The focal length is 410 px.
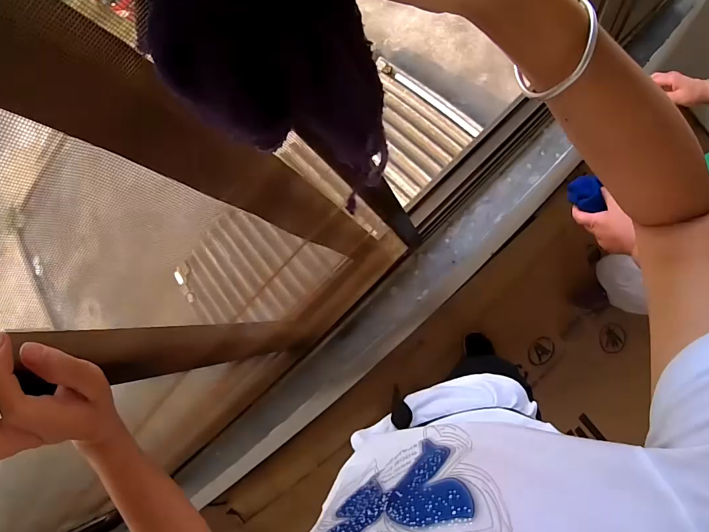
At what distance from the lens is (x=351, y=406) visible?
1447 millimetres

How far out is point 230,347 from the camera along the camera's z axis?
0.428 m

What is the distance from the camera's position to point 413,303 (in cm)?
76.2

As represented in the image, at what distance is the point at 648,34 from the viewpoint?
65.8 cm

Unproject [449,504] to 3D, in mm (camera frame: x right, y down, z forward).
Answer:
(67, 160, 239)

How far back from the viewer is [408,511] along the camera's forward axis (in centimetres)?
25.4

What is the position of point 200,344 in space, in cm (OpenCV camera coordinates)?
(-15.2, 7.6, 38.0)

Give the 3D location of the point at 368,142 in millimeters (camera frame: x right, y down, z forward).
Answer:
(6, -47, 151)

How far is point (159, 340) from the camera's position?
1.120 feet

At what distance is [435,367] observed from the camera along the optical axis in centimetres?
140.2

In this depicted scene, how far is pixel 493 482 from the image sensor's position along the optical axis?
23.6cm

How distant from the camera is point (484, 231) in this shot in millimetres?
757
